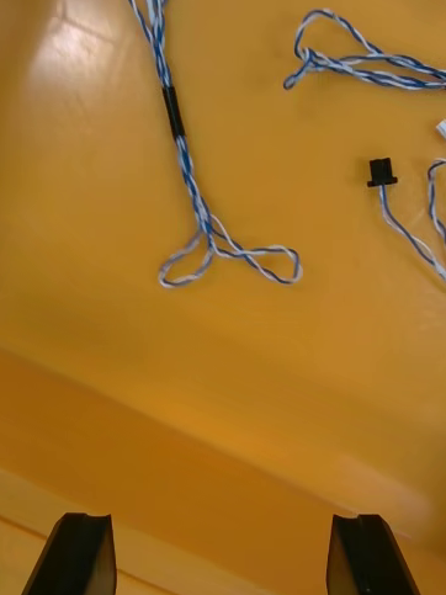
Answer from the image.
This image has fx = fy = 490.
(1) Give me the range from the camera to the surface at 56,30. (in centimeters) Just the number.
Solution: 18.7
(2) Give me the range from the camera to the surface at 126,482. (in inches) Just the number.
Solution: 6.8
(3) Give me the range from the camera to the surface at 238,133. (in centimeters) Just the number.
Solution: 19.2
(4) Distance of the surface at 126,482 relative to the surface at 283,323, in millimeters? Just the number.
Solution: 87
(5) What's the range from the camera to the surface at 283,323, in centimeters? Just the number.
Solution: 20.4
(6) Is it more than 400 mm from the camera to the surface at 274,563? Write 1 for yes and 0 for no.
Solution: 0
